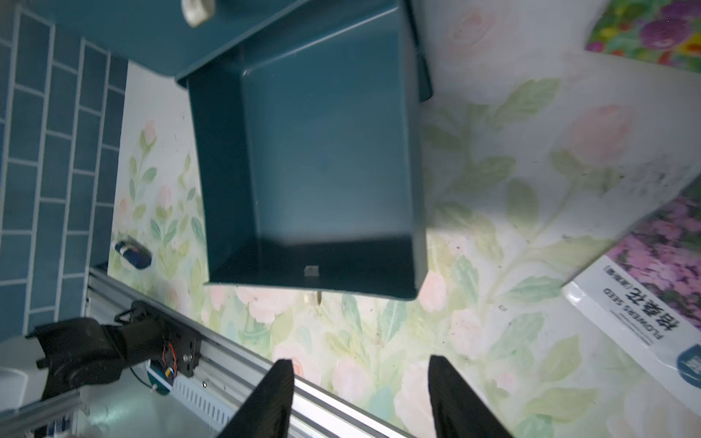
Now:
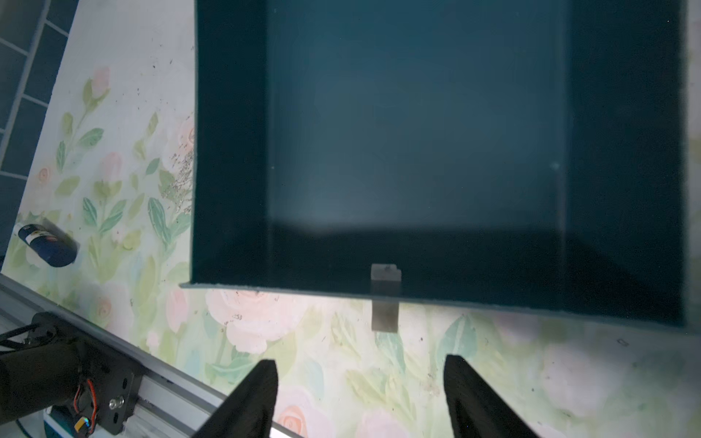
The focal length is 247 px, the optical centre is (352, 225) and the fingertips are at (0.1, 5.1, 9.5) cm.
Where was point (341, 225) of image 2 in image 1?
[301, 238]
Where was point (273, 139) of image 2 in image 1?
[255, 186]
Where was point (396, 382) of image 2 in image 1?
[356, 340]
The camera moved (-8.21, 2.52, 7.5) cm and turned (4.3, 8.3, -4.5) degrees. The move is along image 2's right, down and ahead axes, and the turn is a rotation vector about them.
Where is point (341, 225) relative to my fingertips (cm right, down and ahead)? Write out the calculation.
Match in image 1: (301, 238)
Lens distortion: small
With the camera's turn undone = (301, 238) rotated by (-4.3, -8.3, 4.5) degrees = (260, 252)
Disparity in x = 260 - 341 = -81 px
Pixels from centre = 260 - 352 = -92 px
Depth = (focal length * move right - pixels from centre * move ahead) / disparity = (247 * (-8.21) - (-92) * 7.5) / (-81) = (-2027.87 - (-690)) / (-81) = -1337.87 / (-81) = 16.5 cm
Right of the camera = (x - centre x) * depth / focal length = (341 - 352) * 16.5 / 247 = -0.7 cm
Down from the camera = (y - centre y) * depth / focal length = (225 - 225) * 16.5 / 247 = 0.0 cm
Offset = (right, down, depth) - fingertips = (-0.7, 0.0, 16.5) - (0.1, 5.1, 9.5) = (-0.8, -5.1, 7.0) cm
Between the fingers? no
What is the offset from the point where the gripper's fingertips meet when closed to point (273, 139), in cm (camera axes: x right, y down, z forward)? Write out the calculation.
Match in image 1: (255, 186)
Lens distortion: small
With the camera's turn undone = (255, 186) rotated by (-4.3, -8.3, 4.5) degrees = (215, 193)
Disparity in x = 215 - 273 = -58 px
Pixels from centre = 215 - 352 = -137 px
Depth = (focal length * move right - pixels from centre * move ahead) / disparity = (247 * (-8.21) - (-137) * 7.5) / (-58) = (-2027.87 - (-1027.5)) / (-58) = -1000.37 / (-58) = 17.2 cm
Right of the camera ~ -5.5 cm
Down from the camera ~ -5.6 cm
Offset = (right, down, depth) - fingertips = (-5.5, -5.6, 17.2) - (0.1, 5.1, 9.5) = (-5.6, -10.7, 7.7) cm
Between the fingers? no
